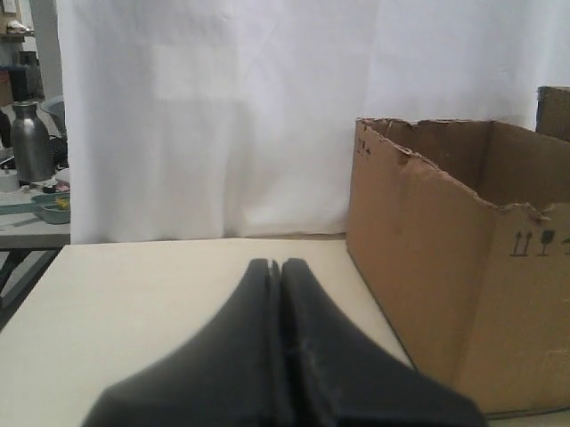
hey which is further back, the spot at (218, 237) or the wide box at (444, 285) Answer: The spot at (218, 237), it's more distant.
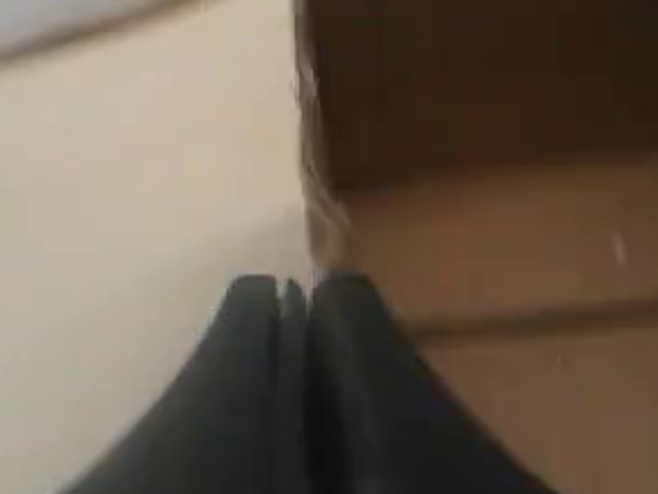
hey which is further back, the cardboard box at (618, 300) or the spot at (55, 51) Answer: The spot at (55, 51), it's more distant.
